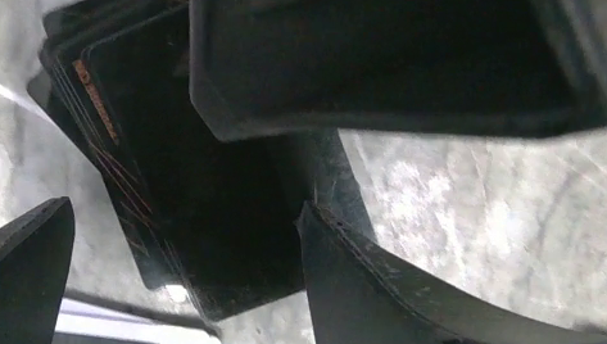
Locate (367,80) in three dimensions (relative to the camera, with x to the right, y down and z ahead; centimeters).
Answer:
(0.9, -1.4, 8.5)

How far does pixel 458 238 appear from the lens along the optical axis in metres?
0.17

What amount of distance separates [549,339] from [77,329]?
0.13m

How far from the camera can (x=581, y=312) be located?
0.603 ft

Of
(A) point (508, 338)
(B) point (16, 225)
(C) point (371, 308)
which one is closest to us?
(A) point (508, 338)

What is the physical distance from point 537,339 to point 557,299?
0.12m

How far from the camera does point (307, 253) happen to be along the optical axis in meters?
0.14

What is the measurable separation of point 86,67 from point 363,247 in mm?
85

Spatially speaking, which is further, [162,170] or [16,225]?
[162,170]

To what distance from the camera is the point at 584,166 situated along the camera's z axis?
0.17 meters

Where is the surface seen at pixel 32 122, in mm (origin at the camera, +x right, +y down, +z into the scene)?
(-76, -14, 145)

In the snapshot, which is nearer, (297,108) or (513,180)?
(297,108)

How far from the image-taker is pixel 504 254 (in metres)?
0.17

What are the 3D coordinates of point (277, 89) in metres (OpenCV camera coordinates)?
(-0.005, -0.015, 0.098)

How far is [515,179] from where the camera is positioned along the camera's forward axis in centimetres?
17.0

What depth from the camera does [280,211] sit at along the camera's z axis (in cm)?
15.7

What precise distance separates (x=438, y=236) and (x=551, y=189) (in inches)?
1.35

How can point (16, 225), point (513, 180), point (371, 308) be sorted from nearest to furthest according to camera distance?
point (371, 308)
point (16, 225)
point (513, 180)

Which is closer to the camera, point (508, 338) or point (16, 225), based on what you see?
point (508, 338)

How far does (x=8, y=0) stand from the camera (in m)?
0.14

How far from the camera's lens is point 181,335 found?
0.16 meters

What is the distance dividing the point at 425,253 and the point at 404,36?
106 mm

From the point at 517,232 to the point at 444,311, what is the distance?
101 millimetres
